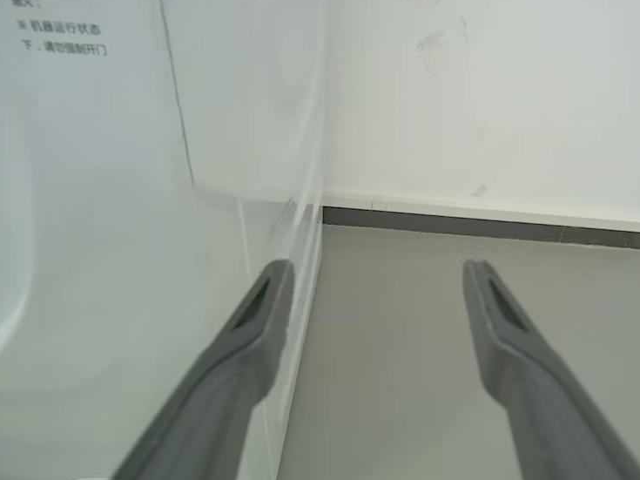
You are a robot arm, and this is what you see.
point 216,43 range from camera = 199 millimetres
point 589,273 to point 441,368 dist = 393 millimetres
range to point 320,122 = 676 millimetres
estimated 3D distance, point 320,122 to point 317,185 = 98 millimetres
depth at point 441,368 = 612 millimetres
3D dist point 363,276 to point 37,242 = 606 millimetres
